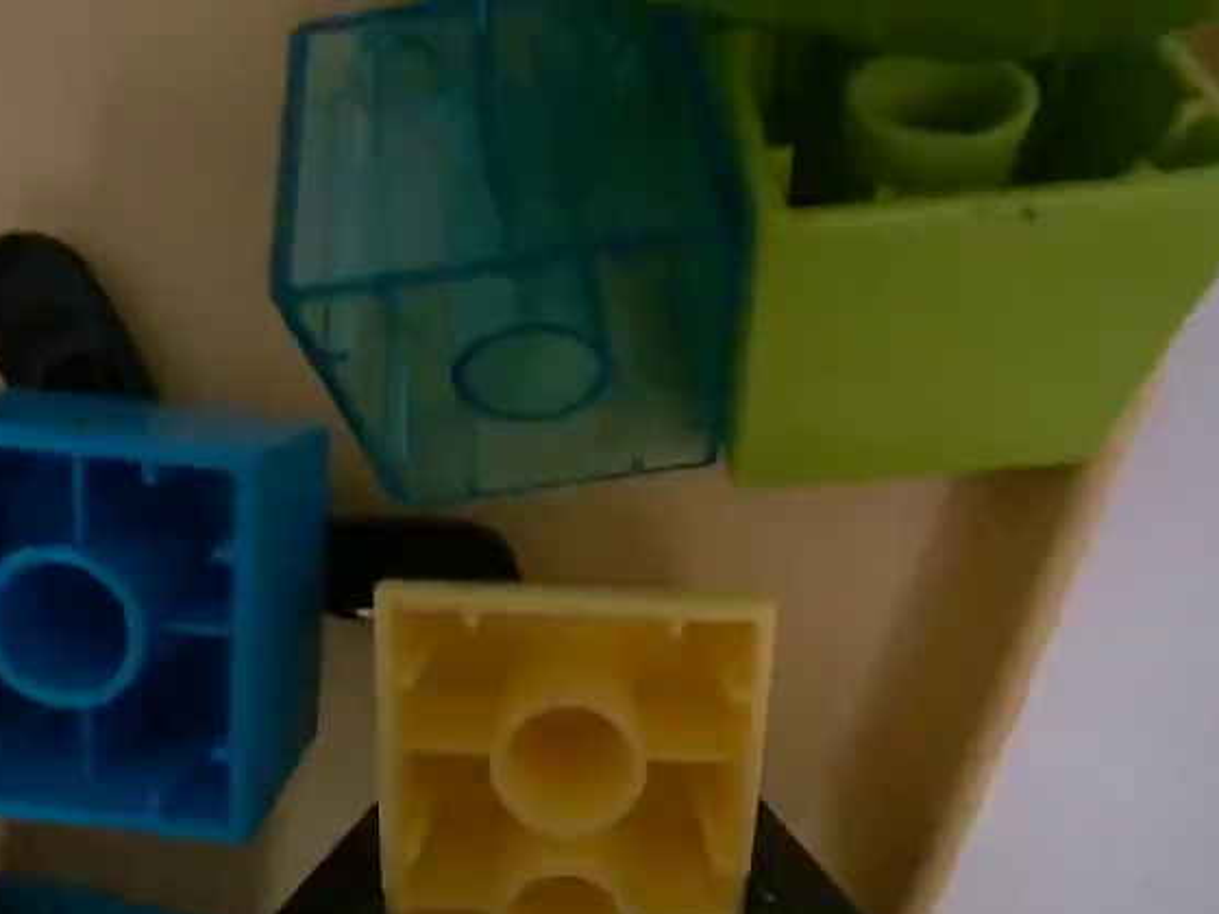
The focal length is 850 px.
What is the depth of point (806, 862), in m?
0.074
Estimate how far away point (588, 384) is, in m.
0.071
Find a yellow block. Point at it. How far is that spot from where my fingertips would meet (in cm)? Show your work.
Where the fingertips would meet: pixel (565, 839), depth ≈ 9.5 cm
Yellow block: pixel (569, 836), depth ≈ 7.0 cm
Forward = object depth - fingertip depth = 7.0 - 9.5 = -2.5 cm
Right of the fingertips ≈ 0.0 cm
Down from the fingertips ≈ -0.9 cm
Straight-line distance = sqrt(forward^2 + right^2 + down^2) = sqrt((-2.5)^2 + 0.0^2 + (-0.9)^2) = 2.7 cm
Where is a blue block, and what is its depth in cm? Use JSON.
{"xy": [75, 621], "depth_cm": 7.2}
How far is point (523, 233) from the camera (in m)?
0.060
